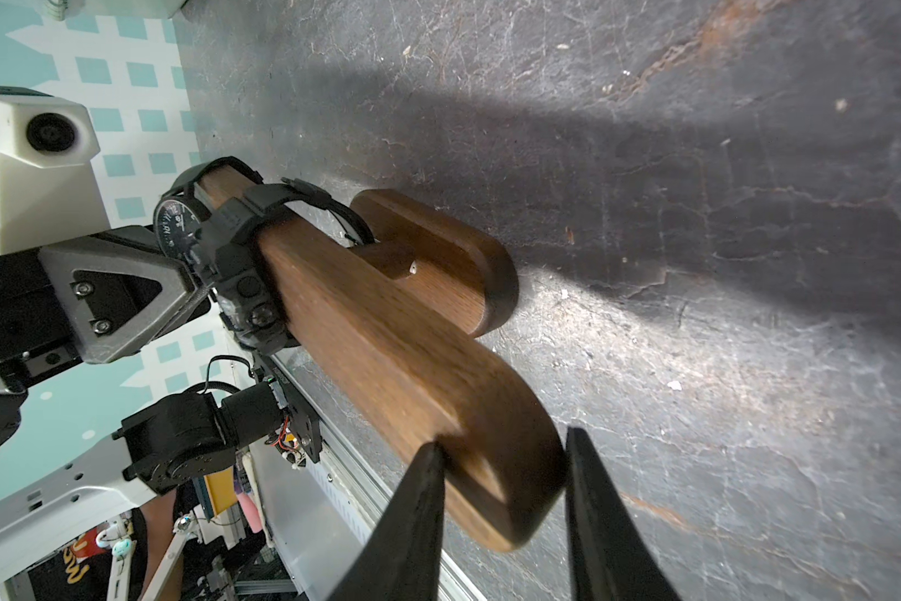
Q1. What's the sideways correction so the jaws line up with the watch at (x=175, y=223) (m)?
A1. left: 0.170 meters

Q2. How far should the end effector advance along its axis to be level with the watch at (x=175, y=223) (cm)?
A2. around 11.8 centimeters

